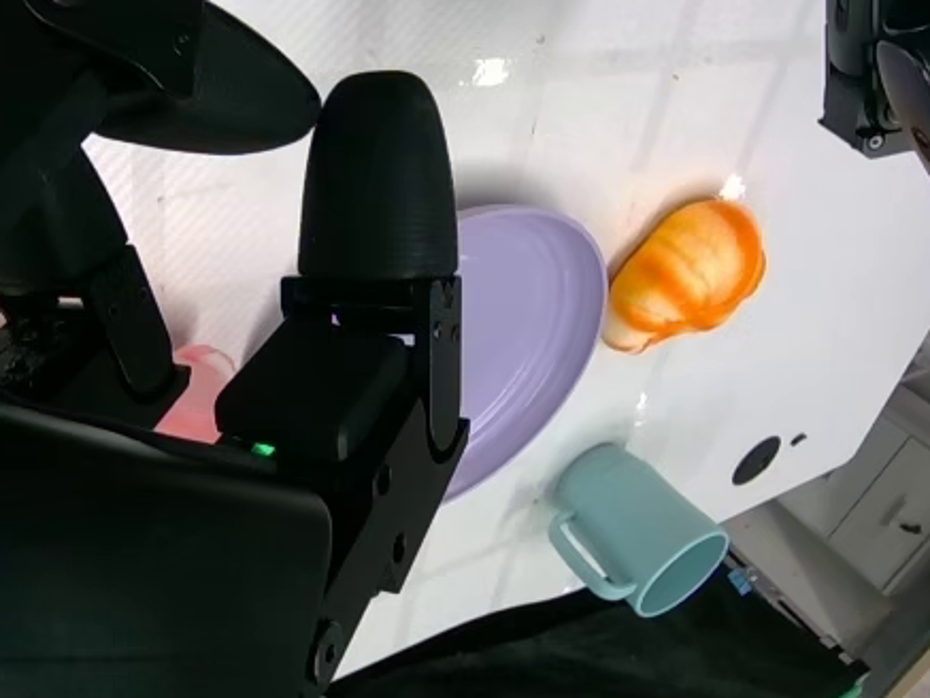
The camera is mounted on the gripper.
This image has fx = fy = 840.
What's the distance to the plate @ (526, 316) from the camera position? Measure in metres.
0.457 m
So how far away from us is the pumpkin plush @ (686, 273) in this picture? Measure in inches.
17.9 in
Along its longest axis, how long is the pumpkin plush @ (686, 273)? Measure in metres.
0.108 m
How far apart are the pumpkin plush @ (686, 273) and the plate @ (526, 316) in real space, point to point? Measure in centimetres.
9.0 cm
